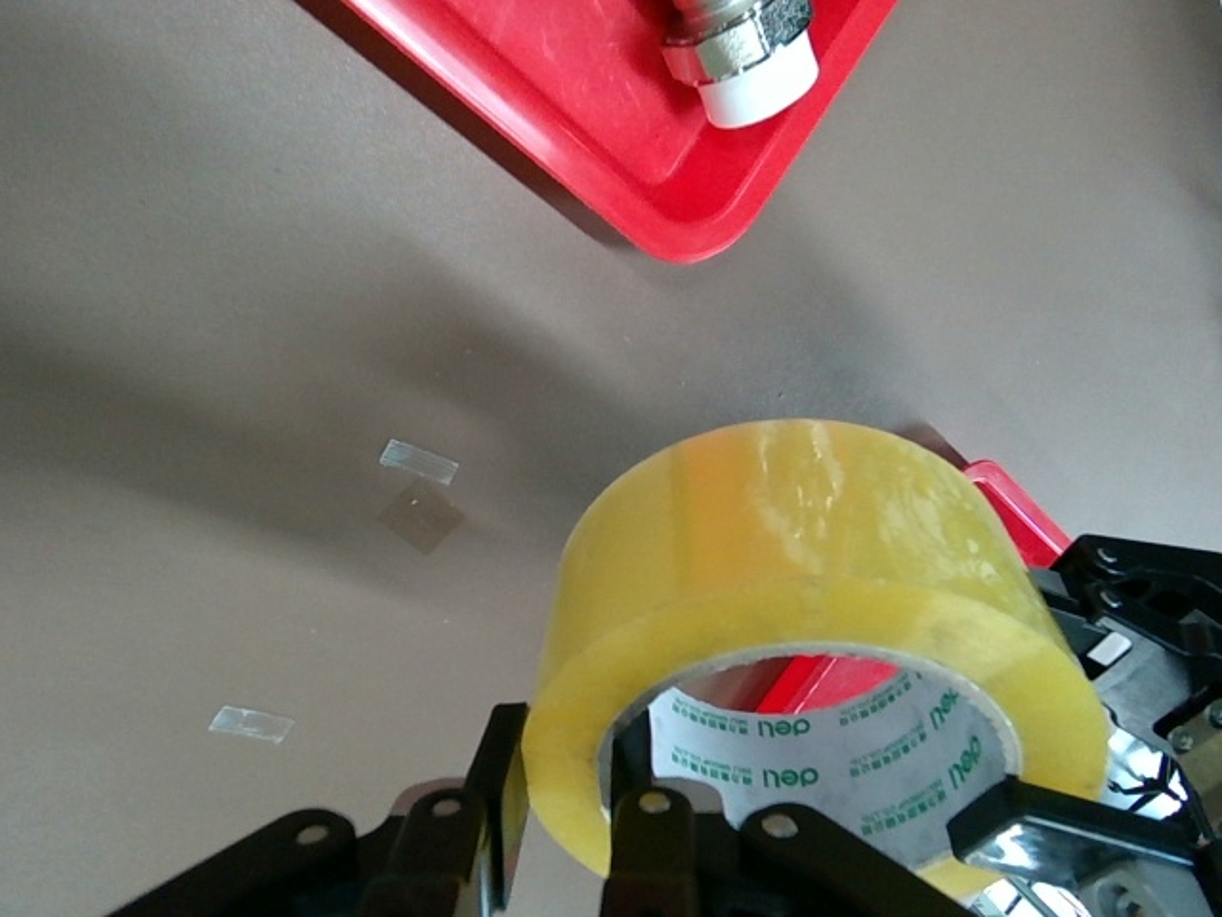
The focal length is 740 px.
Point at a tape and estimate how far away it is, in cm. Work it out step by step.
Position in the image: (770, 539)
Edge pixels: (548, 636), (1079, 670)
Apparent size = sqrt((1079 - 548)^2 + (670 - 636)^2) = 532 px
Actual size ≈ 8.8 cm
Depth = focal length * actual size / apparent size = 740 * 8.8 / 532 = 12.2 cm
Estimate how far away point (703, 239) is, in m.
0.284
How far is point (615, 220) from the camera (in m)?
0.260
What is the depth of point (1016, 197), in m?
0.406
